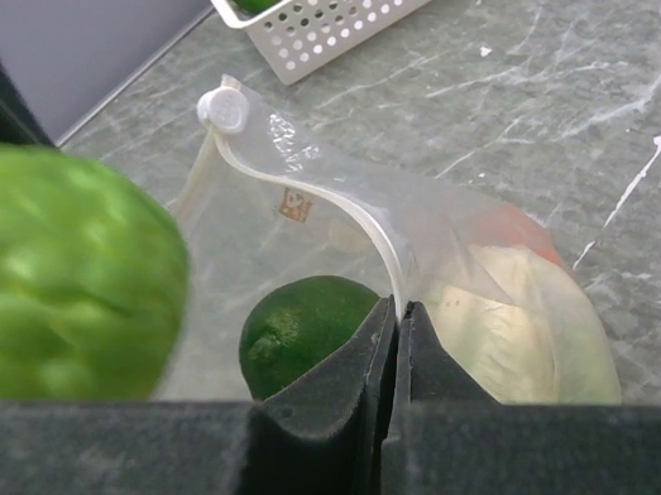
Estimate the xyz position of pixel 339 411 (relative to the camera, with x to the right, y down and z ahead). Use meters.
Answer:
(0.001, 0.023, 0.077)

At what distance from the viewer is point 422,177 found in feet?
1.42

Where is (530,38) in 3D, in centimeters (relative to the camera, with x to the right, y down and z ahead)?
(17.7, -18.6, 46.3)

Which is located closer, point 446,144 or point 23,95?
point 446,144

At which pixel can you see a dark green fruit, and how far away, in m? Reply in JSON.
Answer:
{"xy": [298, 328], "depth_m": 0.208}

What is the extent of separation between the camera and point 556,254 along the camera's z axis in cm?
35.2

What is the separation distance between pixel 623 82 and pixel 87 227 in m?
0.42

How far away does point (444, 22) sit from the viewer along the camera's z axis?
1.679 ft

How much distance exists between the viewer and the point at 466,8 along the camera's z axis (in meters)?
0.51

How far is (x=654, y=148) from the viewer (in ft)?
1.21

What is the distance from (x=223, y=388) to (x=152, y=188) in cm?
22.1

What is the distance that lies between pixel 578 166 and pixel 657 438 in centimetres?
40.0

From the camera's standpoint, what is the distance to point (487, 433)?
31 millimetres

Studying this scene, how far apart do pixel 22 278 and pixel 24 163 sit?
2.7cm

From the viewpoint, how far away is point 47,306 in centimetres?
11.8

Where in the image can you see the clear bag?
(293,183)

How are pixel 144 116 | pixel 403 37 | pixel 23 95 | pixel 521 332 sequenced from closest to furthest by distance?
pixel 521 332 < pixel 403 37 < pixel 144 116 < pixel 23 95

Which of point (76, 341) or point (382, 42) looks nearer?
point (76, 341)

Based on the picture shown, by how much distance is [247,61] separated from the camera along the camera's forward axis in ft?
1.92
